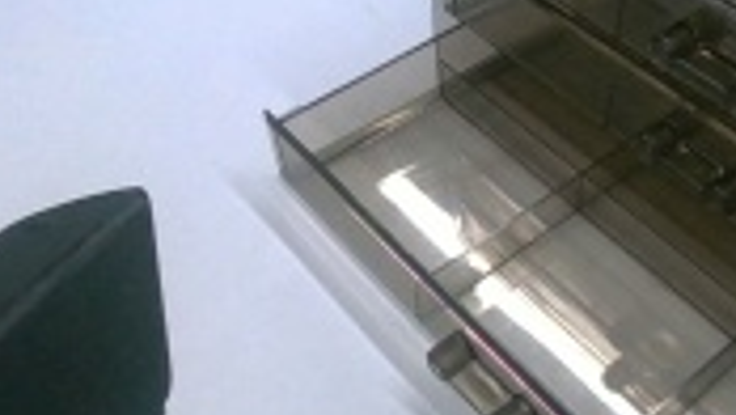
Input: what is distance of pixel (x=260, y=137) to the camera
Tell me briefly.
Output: The camera is separated from pixel (x=260, y=137) by 337 mm.
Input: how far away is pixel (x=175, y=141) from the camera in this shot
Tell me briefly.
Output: Pixel (x=175, y=141) is at a depth of 337 mm.
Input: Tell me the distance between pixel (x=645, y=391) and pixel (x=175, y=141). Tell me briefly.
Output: The distance of pixel (x=645, y=391) from pixel (x=175, y=141) is about 183 mm.
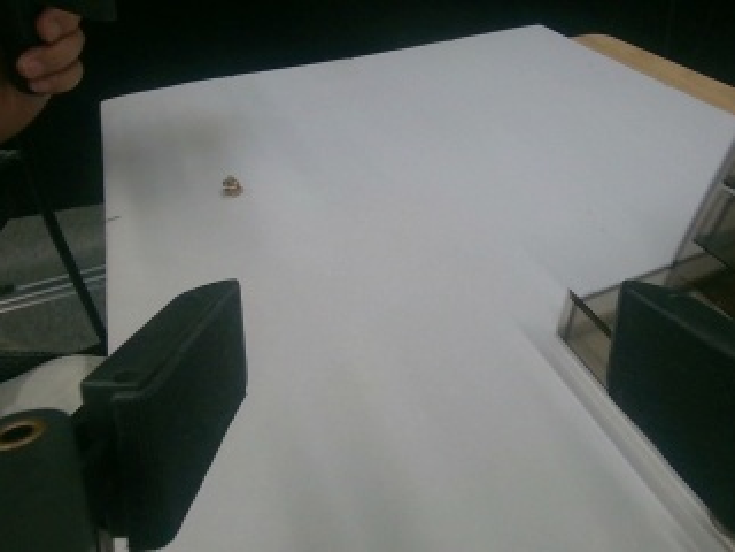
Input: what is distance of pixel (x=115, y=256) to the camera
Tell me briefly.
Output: The camera is separated from pixel (x=115, y=256) by 310 mm.
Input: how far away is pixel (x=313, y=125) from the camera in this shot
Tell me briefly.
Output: Pixel (x=313, y=125) is at a depth of 433 mm.
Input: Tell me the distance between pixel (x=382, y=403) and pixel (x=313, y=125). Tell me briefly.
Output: The distance of pixel (x=382, y=403) from pixel (x=313, y=125) is about 285 mm.
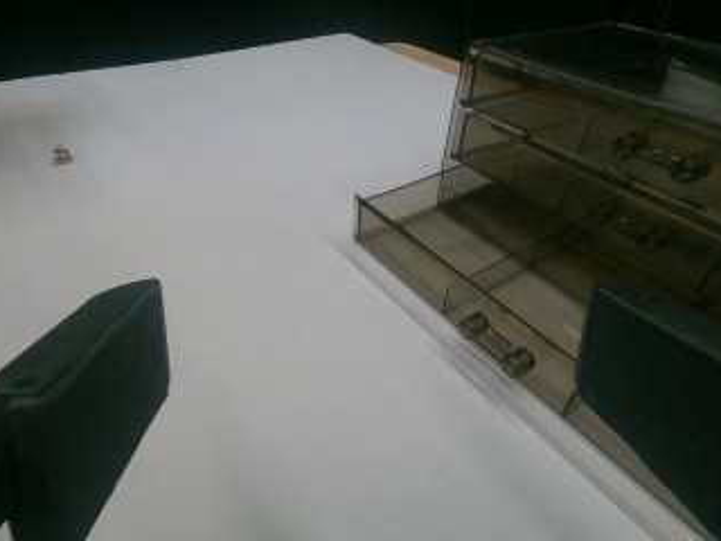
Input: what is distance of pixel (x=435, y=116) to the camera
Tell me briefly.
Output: The camera is separated from pixel (x=435, y=116) by 468 mm.
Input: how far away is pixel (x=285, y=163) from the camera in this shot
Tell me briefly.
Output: Pixel (x=285, y=163) is at a depth of 374 mm.
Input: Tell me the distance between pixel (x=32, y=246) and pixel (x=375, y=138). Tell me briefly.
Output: The distance of pixel (x=32, y=246) from pixel (x=375, y=138) is about 270 mm.
